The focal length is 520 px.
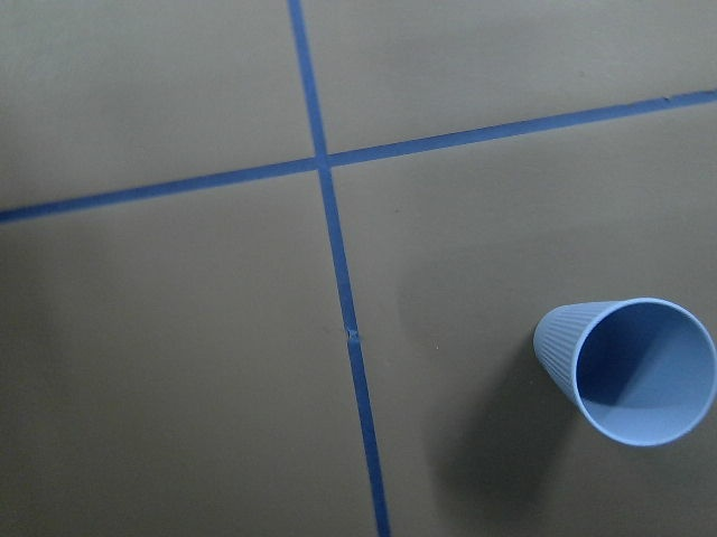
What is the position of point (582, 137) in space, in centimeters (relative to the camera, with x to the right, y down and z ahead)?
(14.5, -8.8, 33.9)

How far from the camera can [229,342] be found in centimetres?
34.7

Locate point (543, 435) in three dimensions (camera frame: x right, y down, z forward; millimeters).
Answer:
(125, 111, 352)

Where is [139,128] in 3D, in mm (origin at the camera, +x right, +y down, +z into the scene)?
(-142, -93, 338)

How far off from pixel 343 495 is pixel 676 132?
0.326 metres

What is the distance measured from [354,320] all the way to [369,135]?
0.122 metres

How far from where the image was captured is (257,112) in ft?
1.104

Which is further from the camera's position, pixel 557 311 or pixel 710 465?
pixel 710 465

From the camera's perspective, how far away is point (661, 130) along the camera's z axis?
1.111ft

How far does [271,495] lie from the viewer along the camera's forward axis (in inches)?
13.91

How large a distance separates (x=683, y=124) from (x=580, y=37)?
0.088 meters

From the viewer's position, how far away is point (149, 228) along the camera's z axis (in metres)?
0.342

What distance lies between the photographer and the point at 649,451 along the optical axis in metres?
0.352

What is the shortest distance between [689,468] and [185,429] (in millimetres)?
343

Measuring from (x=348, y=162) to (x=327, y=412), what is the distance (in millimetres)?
167

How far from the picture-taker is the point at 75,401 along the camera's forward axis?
0.350 metres

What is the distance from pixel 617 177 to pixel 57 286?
37.6 cm

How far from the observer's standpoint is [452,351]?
1.139 ft

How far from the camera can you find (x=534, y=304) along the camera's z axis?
345mm
